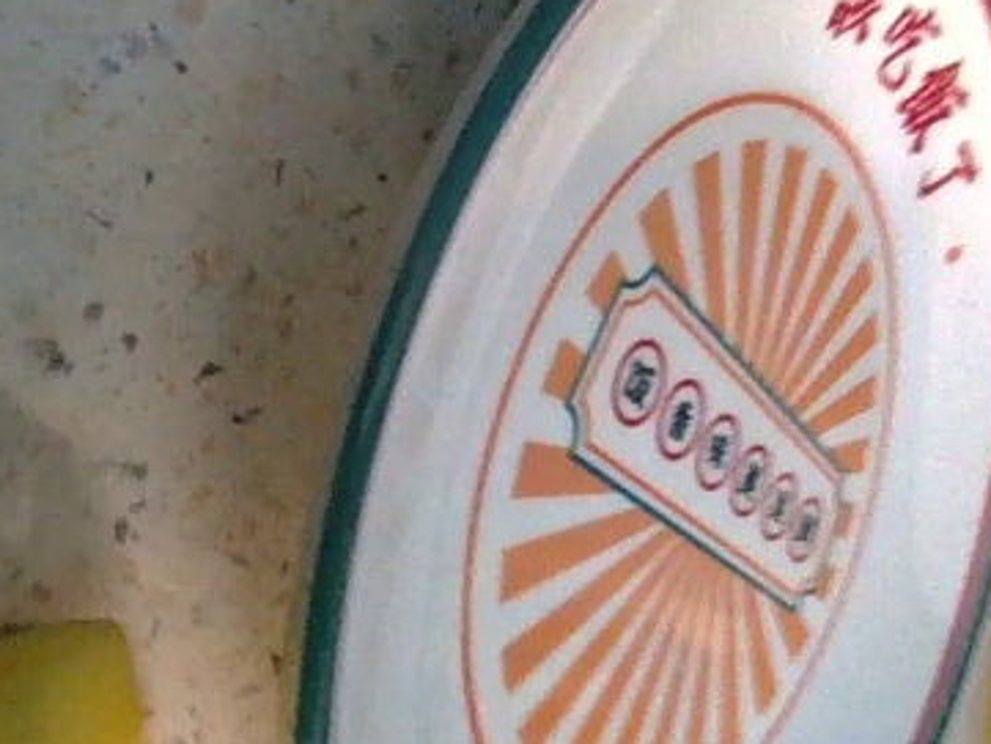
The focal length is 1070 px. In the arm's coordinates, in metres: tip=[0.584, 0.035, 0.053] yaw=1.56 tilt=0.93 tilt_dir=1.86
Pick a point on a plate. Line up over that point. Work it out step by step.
Plate: at (662, 533)
Where the gripper would land: (292, 560)
Error right in the image ≈ 0.063 m
Error up in the image ≈ -0.019 m (measured in the arm's xy plane; from this camera angle, the point appears above the landing spot)
Image right, in the arm's axes = (cos(yaw), sin(yaw)) = (cos(1.56), sin(1.56)) = (0.011, 1.000)
Image up, in the arm's axes = (-sin(yaw), cos(yaw)) = (-1.000, 0.011)
Move = error right · image right + error up · image up = 0.063 · (0.011, 1.000) + (-0.019) · (-1.000, 0.011) = (0.020, 0.063) m
Target = tip + move = (0.584, 0.035) + (0.020, 0.063) = (0.604, 0.098) m
Length of the move = √(0.020² + 0.063²) = 0.066 m
Lined up to begin with (within 0.02 m)? 0.066 ≥ 0.02, so no
